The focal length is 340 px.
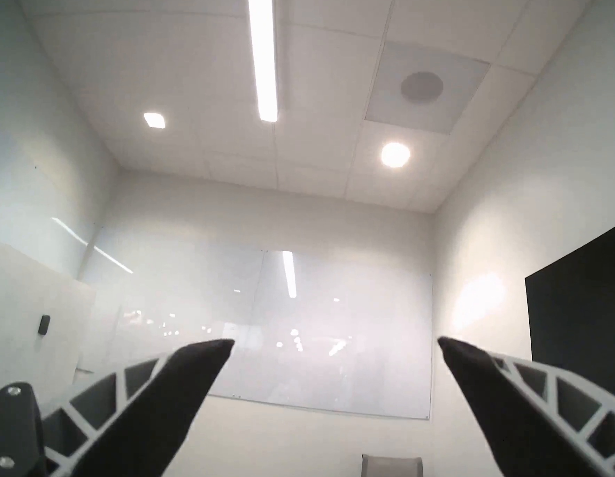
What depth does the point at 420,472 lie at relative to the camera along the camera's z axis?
2.184 meters

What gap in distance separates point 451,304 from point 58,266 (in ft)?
10.135

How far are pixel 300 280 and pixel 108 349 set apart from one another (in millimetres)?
1653

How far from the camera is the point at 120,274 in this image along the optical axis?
288.2cm

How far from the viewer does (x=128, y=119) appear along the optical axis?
2.659 metres

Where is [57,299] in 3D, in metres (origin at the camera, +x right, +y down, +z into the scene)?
(-1.670, 0.389, 2.128)

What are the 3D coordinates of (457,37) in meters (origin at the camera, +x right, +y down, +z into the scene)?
(0.751, -1.034, 1.605)

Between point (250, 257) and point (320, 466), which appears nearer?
point (320, 466)

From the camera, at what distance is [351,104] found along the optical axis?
2173 millimetres

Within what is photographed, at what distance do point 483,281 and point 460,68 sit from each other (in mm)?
1271

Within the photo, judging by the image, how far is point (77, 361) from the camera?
7.710 ft

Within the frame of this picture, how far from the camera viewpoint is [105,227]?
10.086 ft

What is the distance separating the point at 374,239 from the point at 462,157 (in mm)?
1064

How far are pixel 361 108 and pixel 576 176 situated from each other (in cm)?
133.8

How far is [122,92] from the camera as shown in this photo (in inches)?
93.95

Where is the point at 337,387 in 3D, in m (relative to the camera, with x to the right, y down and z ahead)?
(0.223, 1.150, 2.534)

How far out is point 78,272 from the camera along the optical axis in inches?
112.06

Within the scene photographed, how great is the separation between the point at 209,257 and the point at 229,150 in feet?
3.019

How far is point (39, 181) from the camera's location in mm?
2260

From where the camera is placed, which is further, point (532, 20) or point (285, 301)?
point (285, 301)

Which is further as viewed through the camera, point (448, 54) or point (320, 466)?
point (320, 466)

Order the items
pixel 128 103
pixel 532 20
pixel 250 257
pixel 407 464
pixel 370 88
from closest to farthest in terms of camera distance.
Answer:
pixel 532 20, pixel 370 88, pixel 407 464, pixel 128 103, pixel 250 257

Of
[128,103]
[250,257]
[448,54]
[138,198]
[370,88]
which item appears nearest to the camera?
[448,54]
